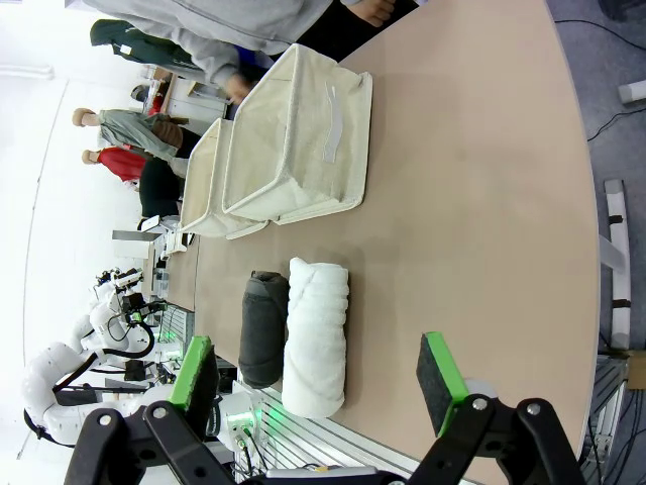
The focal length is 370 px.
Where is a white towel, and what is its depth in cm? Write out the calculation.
Location: (315, 348)
Edge pixels: (311, 418), (321, 263)
Size in the image = sqrt((321 - 311)^2 + (418 - 263)^2) = 155 px
Actual size: about 20.8 cm
Distance from the camera = focal length * actual size / size in the image = 370 * 20.8 / 155 = 49.7 cm
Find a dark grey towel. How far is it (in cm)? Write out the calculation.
Location: (265, 298)
Edge pixels: (259, 388), (267, 272)
Size in the image = sqrt((267 - 259)^2 + (388 - 272)^2) = 116 px
Actual size: about 21.0 cm
Distance from the camera = focal length * actual size / size in the image = 370 * 21.0 / 116 = 67.0 cm
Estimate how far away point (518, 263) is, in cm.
30.4
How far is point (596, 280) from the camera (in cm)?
23.9
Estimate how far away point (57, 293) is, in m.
3.73
